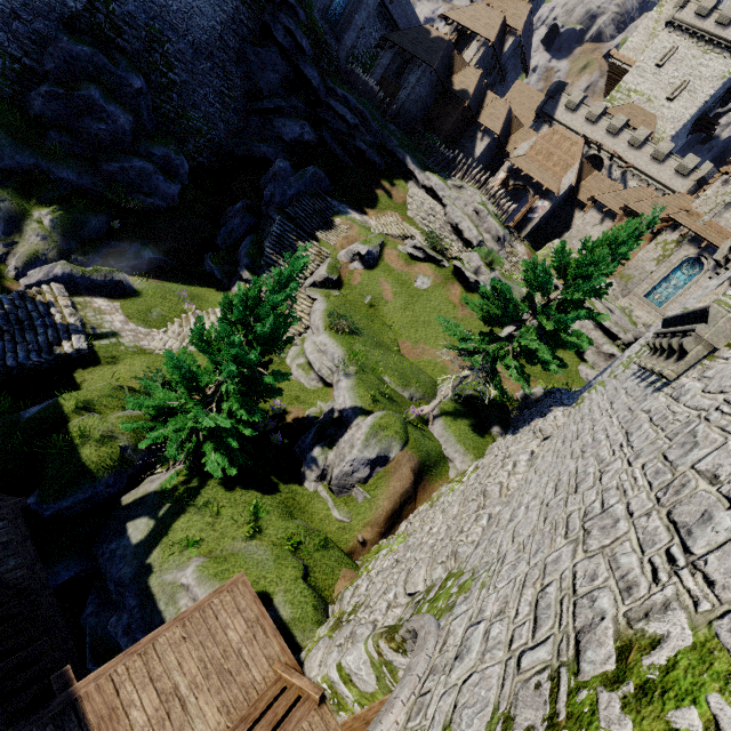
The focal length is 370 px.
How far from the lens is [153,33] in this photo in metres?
21.4

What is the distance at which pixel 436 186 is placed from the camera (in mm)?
30859

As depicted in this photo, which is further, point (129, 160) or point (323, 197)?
point (323, 197)

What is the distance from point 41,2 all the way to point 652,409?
101ft

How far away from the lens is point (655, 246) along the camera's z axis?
25812 mm

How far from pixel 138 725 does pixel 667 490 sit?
8.04 m

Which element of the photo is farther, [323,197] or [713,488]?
[323,197]

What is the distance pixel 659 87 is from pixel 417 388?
5636 centimetres

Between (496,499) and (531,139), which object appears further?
(531,139)

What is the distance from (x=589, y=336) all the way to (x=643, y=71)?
44.1 metres

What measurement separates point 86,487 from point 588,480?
12.3 metres

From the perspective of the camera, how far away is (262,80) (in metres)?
26.2

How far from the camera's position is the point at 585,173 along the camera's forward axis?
35.7 m

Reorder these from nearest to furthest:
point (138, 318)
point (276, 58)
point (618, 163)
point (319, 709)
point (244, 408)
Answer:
1. point (319, 709)
2. point (244, 408)
3. point (138, 318)
4. point (276, 58)
5. point (618, 163)

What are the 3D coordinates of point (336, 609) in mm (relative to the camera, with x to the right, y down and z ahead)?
(-748, 6265, 9391)

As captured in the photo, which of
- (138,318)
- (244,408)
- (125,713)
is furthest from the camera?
(138,318)

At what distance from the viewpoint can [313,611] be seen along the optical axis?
9.09 metres

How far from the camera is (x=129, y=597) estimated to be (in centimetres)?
929

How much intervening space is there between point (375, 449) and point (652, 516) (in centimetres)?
902

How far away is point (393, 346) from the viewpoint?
20.8 metres

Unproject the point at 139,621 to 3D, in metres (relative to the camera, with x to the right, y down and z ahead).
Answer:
(-5.51, 6.26, 8.92)

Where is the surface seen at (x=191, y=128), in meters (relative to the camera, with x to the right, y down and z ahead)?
(-12.33, -16.78, 25.88)

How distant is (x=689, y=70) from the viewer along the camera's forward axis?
43.6 meters
